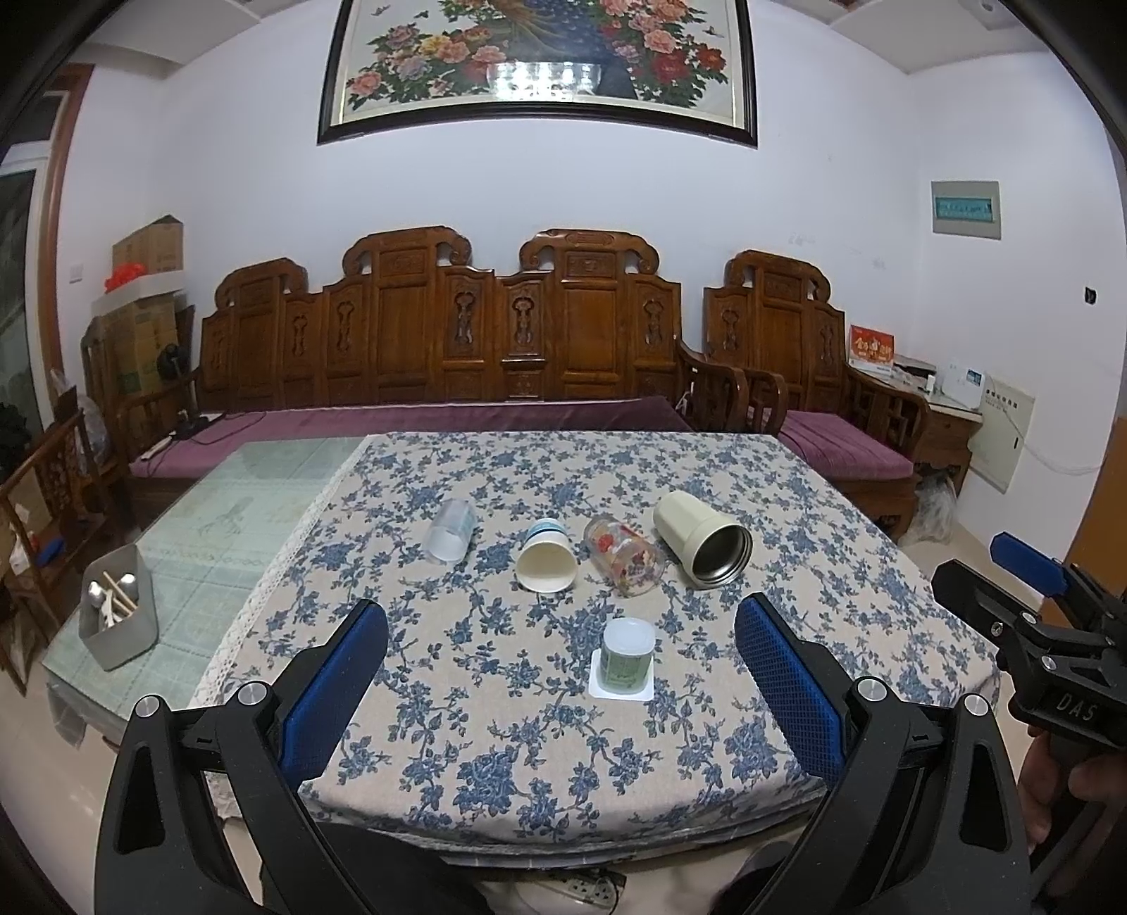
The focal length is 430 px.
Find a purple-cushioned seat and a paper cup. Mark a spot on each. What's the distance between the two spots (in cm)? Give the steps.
Purple-cushioned seat: at (823, 440), depth ≈ 124.4 cm
Paper cup: at (546, 564), depth ≈ 49.5 cm
Difference in the image plane ≈ 91.0 cm
Depth difference = 124.4 - 49.5 = 74.9 cm
Straight-line distance = sqrt(difference in the image plane^2 + depth difference^2) = sqrt(91.0^2 + 74.9^2) = 117.9 cm
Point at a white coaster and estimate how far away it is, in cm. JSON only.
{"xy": [596, 690], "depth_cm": 37.8}
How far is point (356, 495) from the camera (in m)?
0.695
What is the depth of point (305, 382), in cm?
151.6
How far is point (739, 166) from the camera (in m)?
1.337
